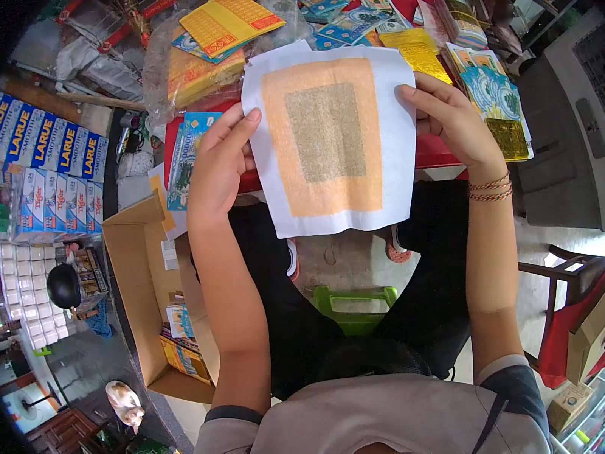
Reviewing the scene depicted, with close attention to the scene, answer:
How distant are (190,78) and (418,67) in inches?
13.44

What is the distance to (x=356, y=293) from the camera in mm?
770

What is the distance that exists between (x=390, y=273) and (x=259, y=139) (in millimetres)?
652

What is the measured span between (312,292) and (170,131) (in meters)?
0.644

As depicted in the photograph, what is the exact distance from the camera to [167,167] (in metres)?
0.321

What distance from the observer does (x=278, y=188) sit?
27.0cm

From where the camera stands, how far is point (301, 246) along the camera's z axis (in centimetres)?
78.9

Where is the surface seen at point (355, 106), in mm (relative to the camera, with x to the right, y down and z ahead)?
(52, -123, 212)

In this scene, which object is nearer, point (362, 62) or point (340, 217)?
point (362, 62)

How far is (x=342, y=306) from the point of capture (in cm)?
76.2

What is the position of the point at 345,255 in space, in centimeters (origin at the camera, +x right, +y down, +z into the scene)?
(14.4, 9.5, 77.5)

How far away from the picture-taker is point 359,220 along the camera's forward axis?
28.4 cm

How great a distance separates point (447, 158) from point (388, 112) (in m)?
0.165

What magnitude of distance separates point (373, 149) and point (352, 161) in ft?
0.088

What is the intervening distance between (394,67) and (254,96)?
14.9 centimetres

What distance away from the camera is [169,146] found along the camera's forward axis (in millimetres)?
320

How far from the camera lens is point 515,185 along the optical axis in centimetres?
62.3

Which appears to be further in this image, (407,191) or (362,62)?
(407,191)

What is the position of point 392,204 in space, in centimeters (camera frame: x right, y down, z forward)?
(11.0, -2.8, 27.0)

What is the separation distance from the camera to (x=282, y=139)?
235 millimetres
